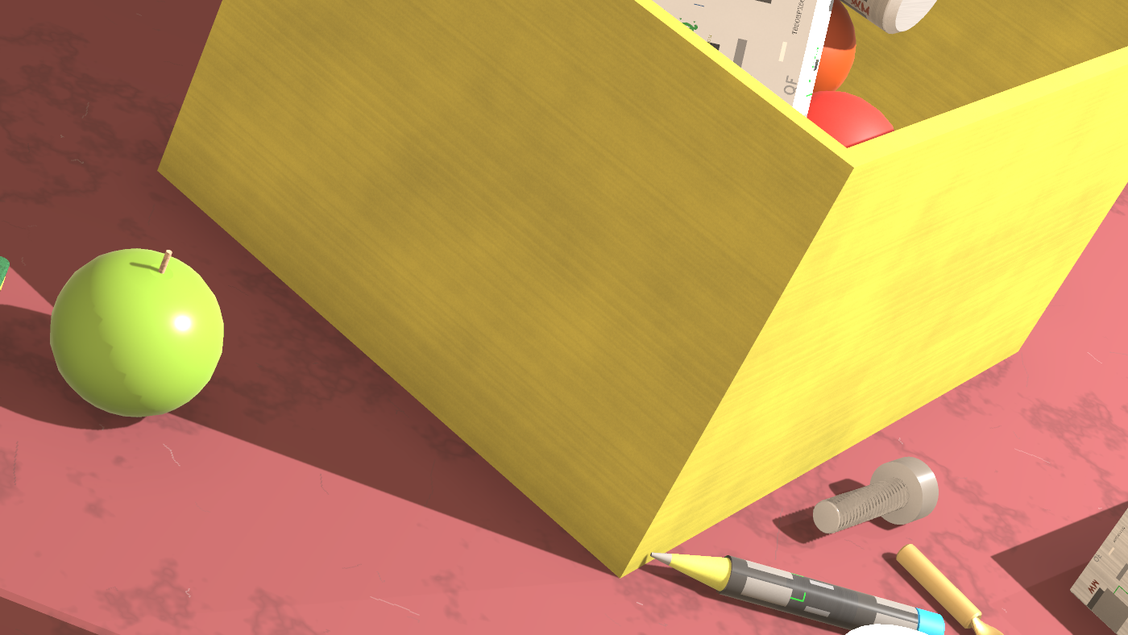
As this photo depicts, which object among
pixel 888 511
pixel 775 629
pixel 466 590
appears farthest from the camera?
pixel 888 511

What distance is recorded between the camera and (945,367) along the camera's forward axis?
4.003 feet

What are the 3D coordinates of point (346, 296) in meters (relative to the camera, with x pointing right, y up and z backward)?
(-0.098, 0.010, -1.067)

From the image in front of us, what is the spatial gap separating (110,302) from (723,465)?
0.273 metres

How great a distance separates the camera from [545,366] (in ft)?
3.314

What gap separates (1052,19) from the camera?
1.259m

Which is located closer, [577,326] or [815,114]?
[577,326]

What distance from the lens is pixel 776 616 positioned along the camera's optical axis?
103.8cm

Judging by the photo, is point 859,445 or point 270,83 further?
point 859,445

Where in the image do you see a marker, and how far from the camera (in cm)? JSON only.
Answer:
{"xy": [800, 594], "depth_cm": 103.2}

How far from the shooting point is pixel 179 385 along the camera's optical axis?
0.940 metres

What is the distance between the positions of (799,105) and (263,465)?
0.976 ft

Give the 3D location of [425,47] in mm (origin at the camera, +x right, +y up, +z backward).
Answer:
(-59, 114, -1007)

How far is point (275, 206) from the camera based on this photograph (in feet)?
3.541

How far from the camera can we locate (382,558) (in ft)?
3.148

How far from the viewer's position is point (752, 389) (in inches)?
38.75

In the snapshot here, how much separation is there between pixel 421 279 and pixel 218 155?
125 mm

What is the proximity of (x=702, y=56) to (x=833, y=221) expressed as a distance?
0.269ft
